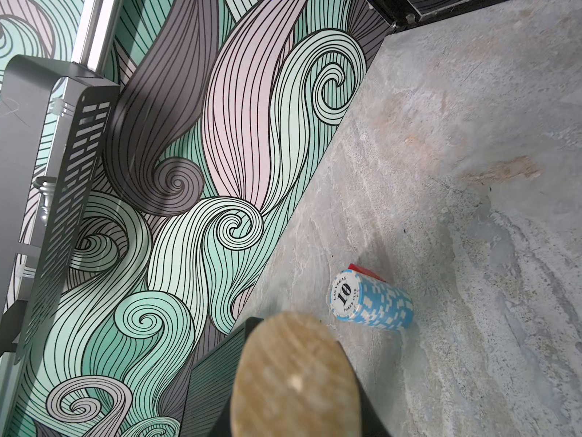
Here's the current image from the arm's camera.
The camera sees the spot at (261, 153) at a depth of 20.1 in.
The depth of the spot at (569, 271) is 6.2 in.
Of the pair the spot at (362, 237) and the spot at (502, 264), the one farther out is the spot at (362, 237).
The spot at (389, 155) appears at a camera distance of 13.1 in.
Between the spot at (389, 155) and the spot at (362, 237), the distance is 4.4 in.
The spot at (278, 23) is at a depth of 16.6 in.
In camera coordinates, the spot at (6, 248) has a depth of 12.2 in.
